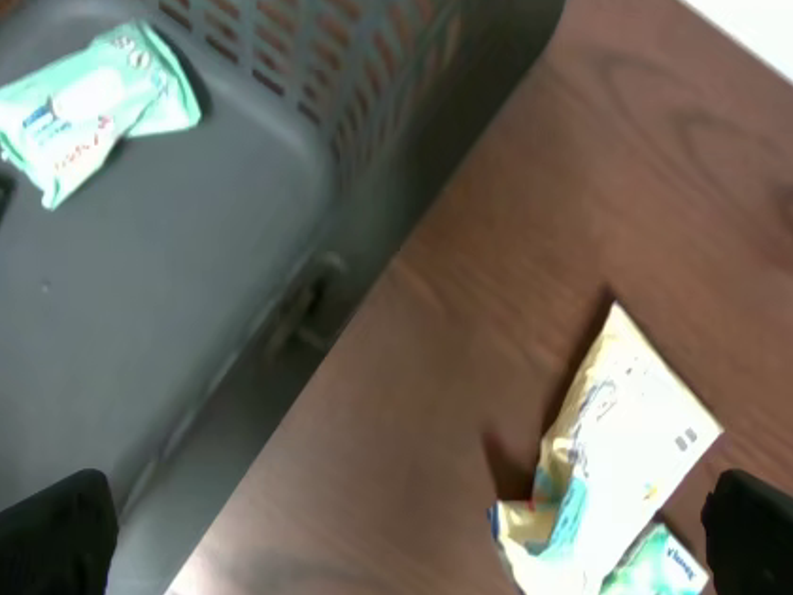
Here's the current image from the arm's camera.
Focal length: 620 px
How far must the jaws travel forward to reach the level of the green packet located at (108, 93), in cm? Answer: That'd be 30.2 cm.
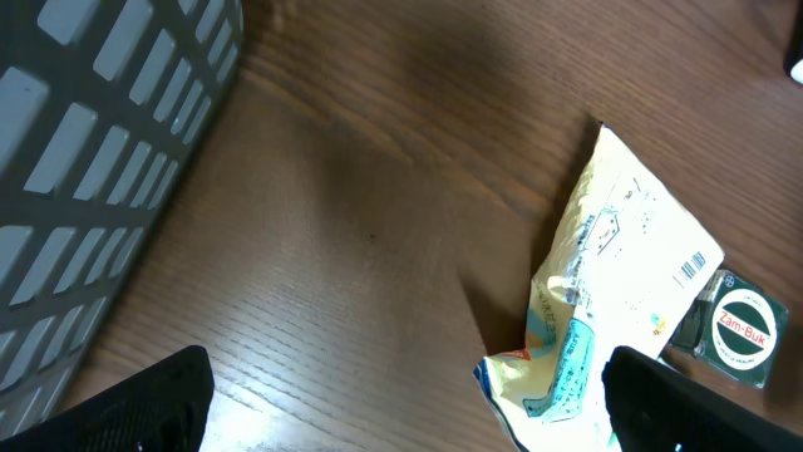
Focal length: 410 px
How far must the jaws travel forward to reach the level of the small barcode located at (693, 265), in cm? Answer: That'd be 15.6 cm.
